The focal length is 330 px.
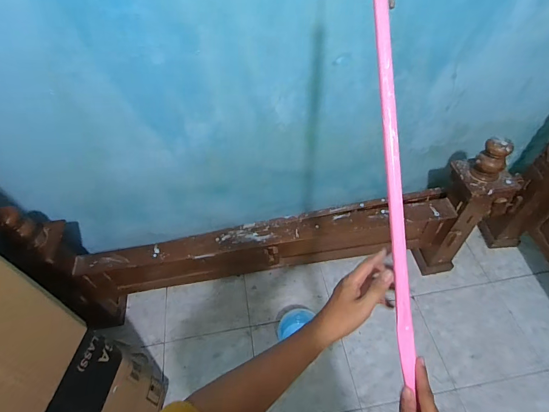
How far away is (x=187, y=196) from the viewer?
4.465 ft

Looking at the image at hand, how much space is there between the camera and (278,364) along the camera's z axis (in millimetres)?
475

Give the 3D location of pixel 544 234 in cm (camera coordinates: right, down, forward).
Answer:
(114.7, 12.1, 141.1)

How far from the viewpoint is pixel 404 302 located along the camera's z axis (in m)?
0.48

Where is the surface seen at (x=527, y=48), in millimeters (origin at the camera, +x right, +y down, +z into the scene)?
(860, -536, 1113)

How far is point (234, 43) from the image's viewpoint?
91.2 cm

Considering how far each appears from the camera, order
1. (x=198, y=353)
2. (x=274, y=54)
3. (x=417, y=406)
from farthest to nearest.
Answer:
(x=198, y=353) > (x=274, y=54) > (x=417, y=406)

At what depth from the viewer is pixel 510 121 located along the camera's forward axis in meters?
1.35

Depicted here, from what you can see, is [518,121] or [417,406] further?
[518,121]

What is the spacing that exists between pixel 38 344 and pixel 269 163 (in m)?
0.90

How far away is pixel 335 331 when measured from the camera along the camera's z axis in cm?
46.2

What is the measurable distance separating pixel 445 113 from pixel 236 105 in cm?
81.9

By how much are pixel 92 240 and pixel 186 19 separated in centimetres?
105.7

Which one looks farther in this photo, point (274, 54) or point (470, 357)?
point (470, 357)

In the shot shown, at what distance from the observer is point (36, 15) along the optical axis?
825 mm

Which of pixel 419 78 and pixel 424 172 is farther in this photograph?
pixel 424 172

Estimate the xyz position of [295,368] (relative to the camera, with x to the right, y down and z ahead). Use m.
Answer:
(0.029, 0.229, 0.473)

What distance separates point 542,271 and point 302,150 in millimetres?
1292

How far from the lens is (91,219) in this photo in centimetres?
141.1

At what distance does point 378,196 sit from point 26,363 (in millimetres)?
1331

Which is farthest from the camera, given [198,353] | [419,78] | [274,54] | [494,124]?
[198,353]

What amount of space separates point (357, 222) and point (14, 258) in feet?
3.87

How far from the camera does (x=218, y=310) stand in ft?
5.23
